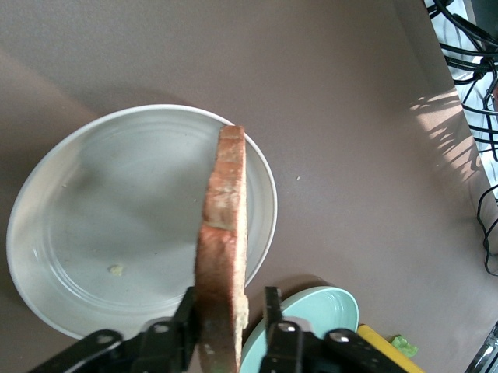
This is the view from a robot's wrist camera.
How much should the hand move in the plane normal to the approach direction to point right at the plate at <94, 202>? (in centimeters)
Aligning the claw with the plate at <94, 202> in the gripper's frame takes 10.4 cm left and 4.8 cm up.
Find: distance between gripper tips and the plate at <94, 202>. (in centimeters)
The Euclidean distance from the gripper fingertips to the plate at <94, 202> is 12.8 cm.
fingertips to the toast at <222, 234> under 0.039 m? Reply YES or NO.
NO
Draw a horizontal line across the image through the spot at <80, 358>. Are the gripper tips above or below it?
In the image, the gripper tips are above the spot at <80, 358>.
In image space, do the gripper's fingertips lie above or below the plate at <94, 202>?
In the frame, the gripper's fingertips are below the plate at <94, 202>.
